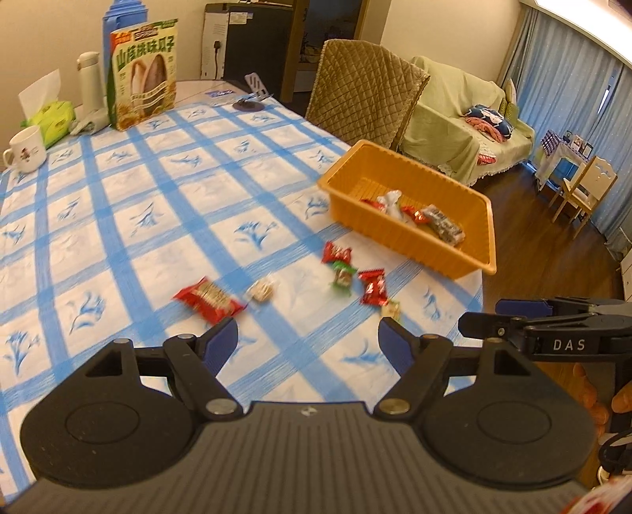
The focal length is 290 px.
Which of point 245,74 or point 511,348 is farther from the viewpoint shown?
point 245,74

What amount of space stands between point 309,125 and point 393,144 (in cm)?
47.2

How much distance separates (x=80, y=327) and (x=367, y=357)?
1.045 feet

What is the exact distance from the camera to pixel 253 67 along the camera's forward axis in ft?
3.419

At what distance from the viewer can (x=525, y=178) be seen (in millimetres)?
2952

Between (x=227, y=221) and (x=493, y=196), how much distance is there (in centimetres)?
267.5

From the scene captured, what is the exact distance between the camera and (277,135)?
60.7cm

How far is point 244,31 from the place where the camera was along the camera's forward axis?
0.899 metres

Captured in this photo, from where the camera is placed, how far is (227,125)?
610 millimetres

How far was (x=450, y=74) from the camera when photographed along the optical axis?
2.003 metres

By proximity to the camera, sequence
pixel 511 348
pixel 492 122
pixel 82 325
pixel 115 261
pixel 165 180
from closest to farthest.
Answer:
1. pixel 511 348
2. pixel 82 325
3. pixel 115 261
4. pixel 165 180
5. pixel 492 122

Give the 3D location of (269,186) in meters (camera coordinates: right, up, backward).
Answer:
(-0.063, 0.103, -0.469)

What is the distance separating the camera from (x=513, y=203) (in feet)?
7.662

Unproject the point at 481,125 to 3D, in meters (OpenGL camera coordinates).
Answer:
(1.647, 1.180, -2.262)

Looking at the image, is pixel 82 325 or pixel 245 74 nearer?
pixel 82 325

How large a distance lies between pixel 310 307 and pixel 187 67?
1.350 m

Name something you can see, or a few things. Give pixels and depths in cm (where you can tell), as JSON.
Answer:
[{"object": "large red packet", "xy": [209, 299], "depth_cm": 27.6}, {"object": "white mug", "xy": [27, 150]}, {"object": "table", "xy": [158, 222], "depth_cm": 37.3}, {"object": "pale clear-wrapped sweet", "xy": [262, 291]}, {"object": "tissue pack", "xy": [55, 119]}, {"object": "white flask", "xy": [91, 79], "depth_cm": 54.1}]

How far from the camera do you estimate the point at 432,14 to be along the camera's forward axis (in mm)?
1682
